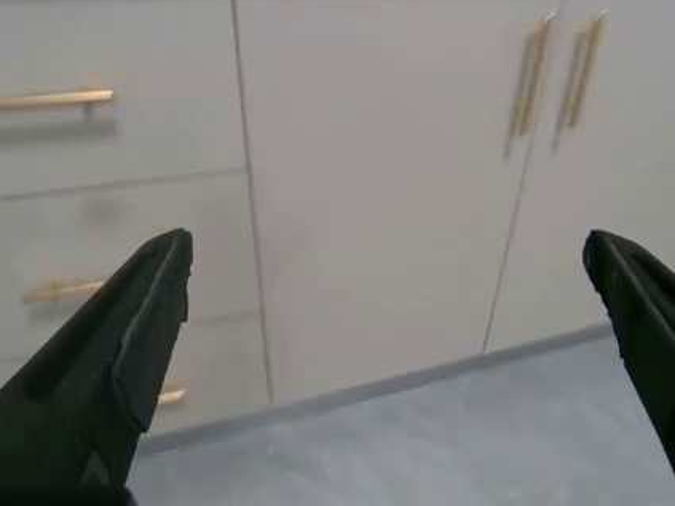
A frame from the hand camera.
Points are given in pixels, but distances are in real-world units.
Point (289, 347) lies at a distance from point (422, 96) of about 45 cm.
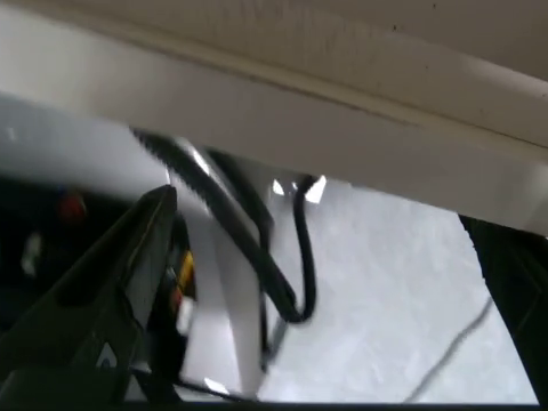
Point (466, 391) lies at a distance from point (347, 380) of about 31 cm.
